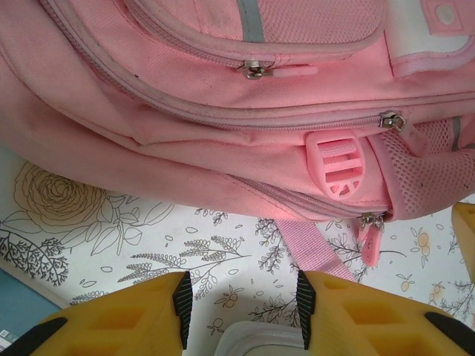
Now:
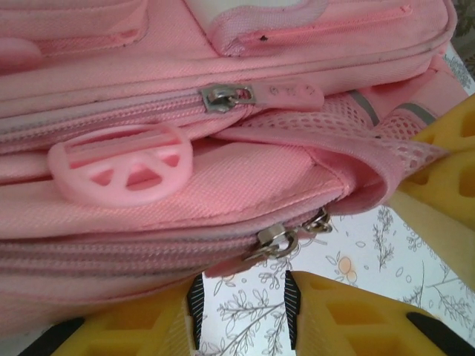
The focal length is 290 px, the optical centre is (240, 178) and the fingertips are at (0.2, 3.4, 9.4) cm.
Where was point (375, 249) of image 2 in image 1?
[450, 235]
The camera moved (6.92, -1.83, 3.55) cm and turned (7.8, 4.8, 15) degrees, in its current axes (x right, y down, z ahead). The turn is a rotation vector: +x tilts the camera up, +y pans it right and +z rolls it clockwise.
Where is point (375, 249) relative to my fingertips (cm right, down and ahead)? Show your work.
In image 1: (450, 235)
Lens distortion: small
With the camera's turn undone = (450, 235) rotated by (-7.8, -4.8, -15) degrees = (432, 220)
Shift in x = 432 - 375 = 57 px
Pixels from centre = 432 - 240 = 192 px
Depth = (focal length * move right - pixels from centre * move ahead) / shift = (290 * 6.92 - 192 * 3.55) / 57 = (2006.8 - 681.6) / 57 = 1325.2 / 57 = 23.2 cm
Right of the camera ≈ 11.0 cm
Down from the camera ≈ 5.8 cm
Offset = (right, down, depth) - fingertips = (11.0, 5.8, 23.2) - (0.2, 3.4, 9.4) = (10.8, 2.4, 13.8) cm
Between the fingers? no
